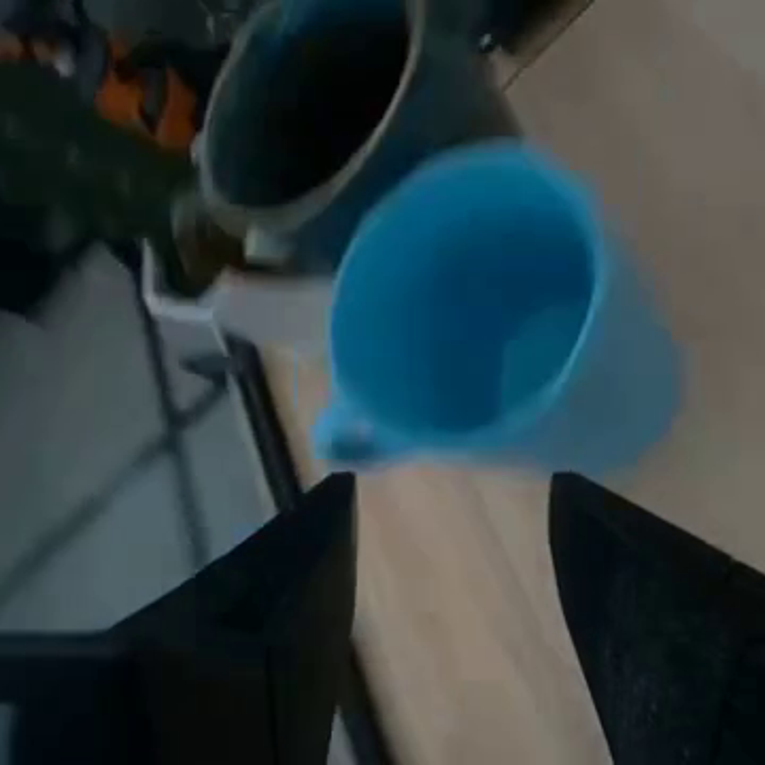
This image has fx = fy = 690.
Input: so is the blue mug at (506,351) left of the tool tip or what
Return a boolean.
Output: False
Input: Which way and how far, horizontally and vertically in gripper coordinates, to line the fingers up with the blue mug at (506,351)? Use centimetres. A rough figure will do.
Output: 3 cm right and 2 cm down.
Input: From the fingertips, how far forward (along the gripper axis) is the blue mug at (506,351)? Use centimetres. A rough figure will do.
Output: 16 cm.
